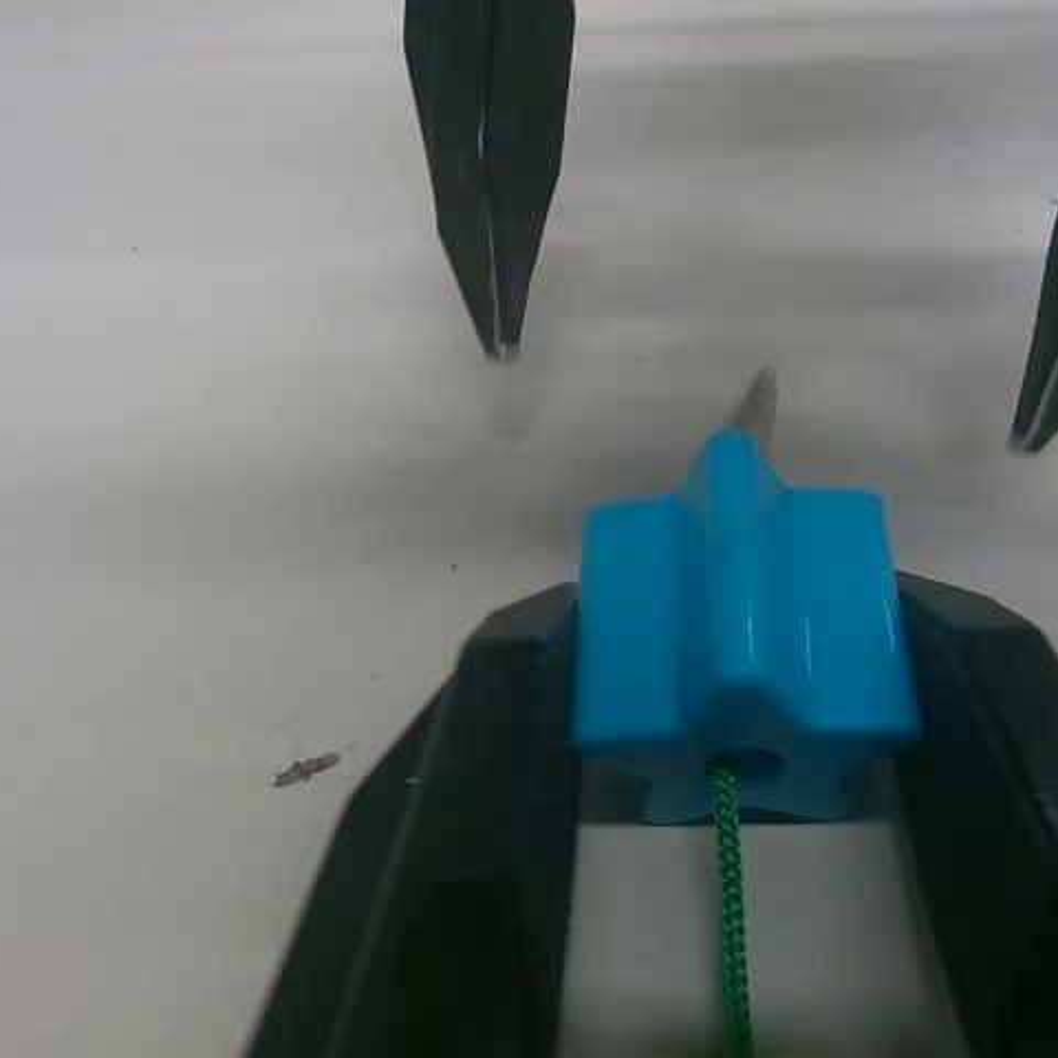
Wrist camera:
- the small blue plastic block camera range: 0.07 metres
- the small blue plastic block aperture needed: 0.03 metres
